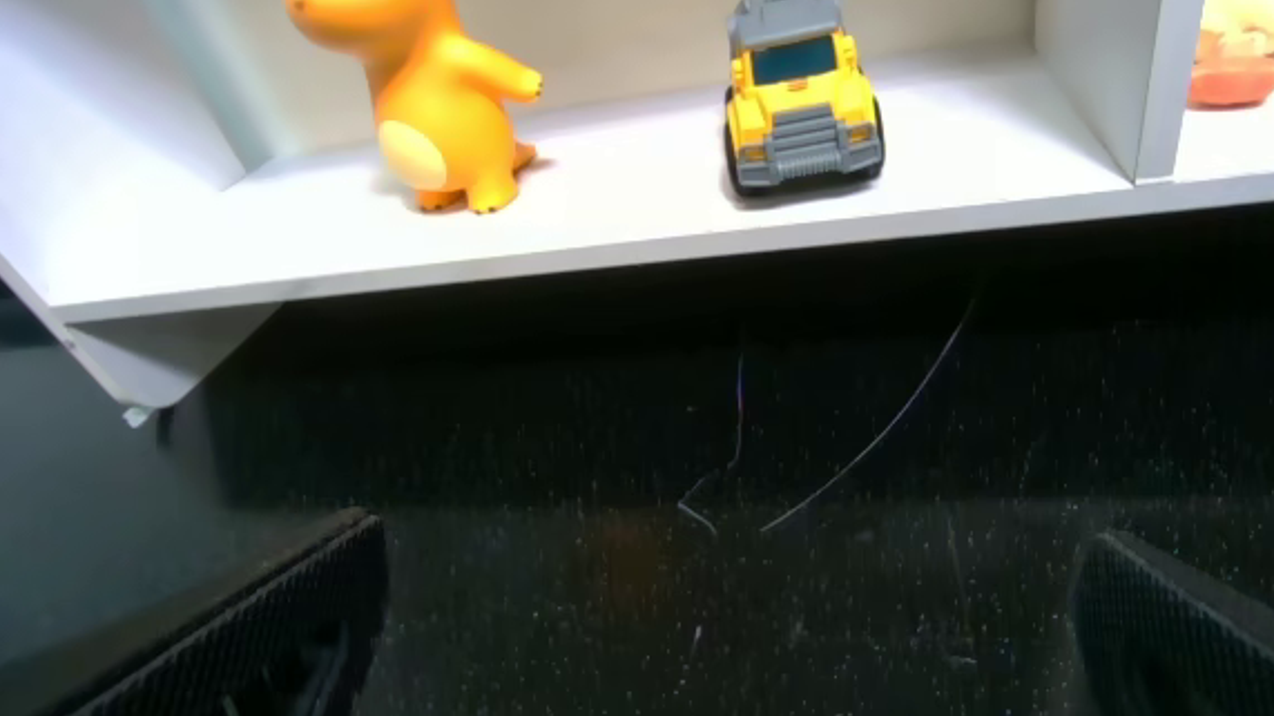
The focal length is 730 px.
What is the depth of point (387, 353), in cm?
45.4
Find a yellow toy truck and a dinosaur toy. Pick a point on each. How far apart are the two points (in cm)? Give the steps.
Yellow toy truck: at (802, 105), depth ≈ 27.4 cm
Dinosaur toy: at (369, 5), depth ≈ 29.2 cm
Offset in the image plane ≈ 18.0 cm
Depth offset = 29.2 − 27.4 = 1.8 cm
Total distance = √(offset in the image plane² + depth offset²) = √(18.0² + 1.8²) = 18.1 cm
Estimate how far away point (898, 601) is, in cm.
24.5
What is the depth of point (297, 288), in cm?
35.4
